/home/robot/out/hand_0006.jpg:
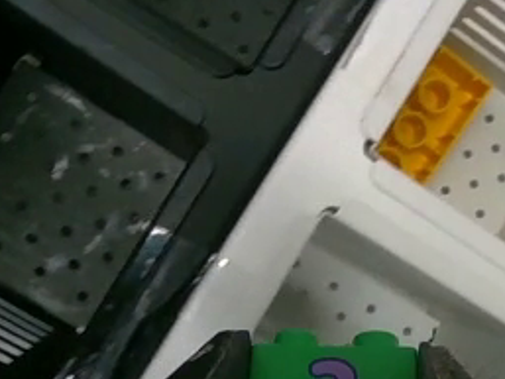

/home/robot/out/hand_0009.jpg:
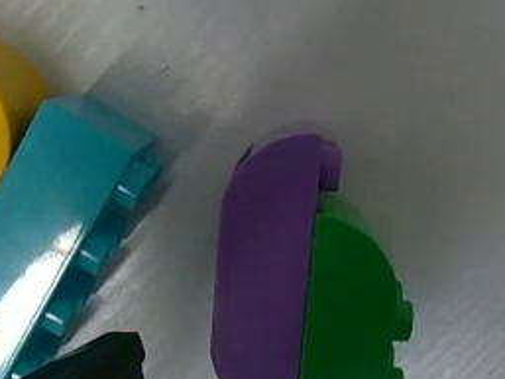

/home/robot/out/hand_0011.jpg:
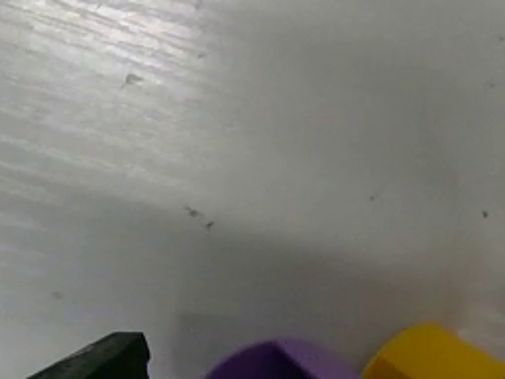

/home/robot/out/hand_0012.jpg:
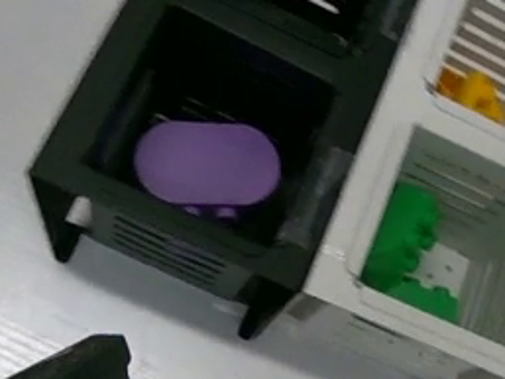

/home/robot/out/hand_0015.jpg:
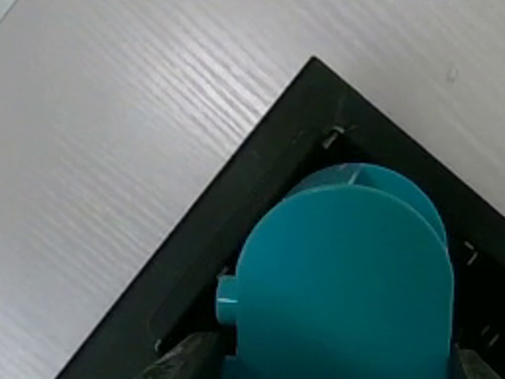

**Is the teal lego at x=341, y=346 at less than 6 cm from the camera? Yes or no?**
No.

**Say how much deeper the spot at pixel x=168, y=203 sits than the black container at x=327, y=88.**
Roughly 14 cm.

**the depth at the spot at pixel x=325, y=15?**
Roughly 32 cm from the viewpoint.

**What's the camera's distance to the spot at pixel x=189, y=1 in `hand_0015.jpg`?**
Looks like 33 cm.

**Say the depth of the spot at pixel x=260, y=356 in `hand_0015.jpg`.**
14 cm.

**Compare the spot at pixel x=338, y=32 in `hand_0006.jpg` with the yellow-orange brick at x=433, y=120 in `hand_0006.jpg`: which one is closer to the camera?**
The spot at pixel x=338, y=32 in `hand_0006.jpg` is nearer the lens.

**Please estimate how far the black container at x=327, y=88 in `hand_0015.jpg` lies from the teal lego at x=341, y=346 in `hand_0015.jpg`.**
Close to 8 cm.

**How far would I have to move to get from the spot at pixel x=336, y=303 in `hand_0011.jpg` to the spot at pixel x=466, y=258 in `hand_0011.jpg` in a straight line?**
roughly 3 cm

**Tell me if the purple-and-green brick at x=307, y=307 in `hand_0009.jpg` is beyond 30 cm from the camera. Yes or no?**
No.

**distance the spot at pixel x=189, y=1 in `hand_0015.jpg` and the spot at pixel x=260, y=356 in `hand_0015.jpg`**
Best guess: 22 cm.

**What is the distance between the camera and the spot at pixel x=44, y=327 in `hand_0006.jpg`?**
That's 27 cm.

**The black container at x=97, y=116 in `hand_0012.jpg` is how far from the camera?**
29 cm, roughly.

